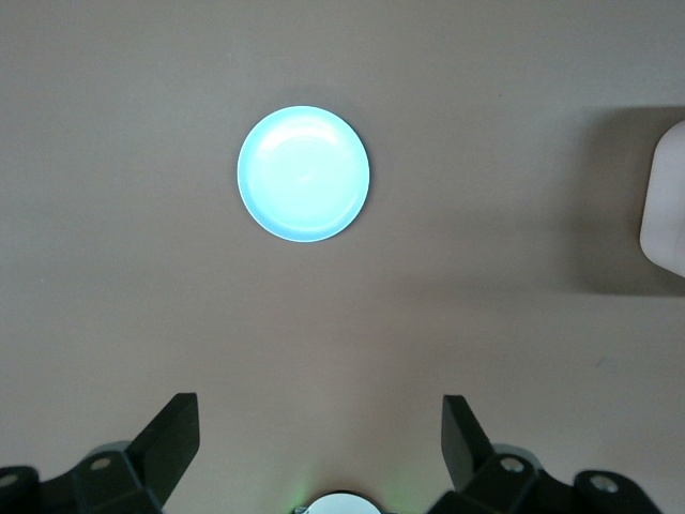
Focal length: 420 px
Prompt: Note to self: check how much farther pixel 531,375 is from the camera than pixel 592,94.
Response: About 0.097 m.

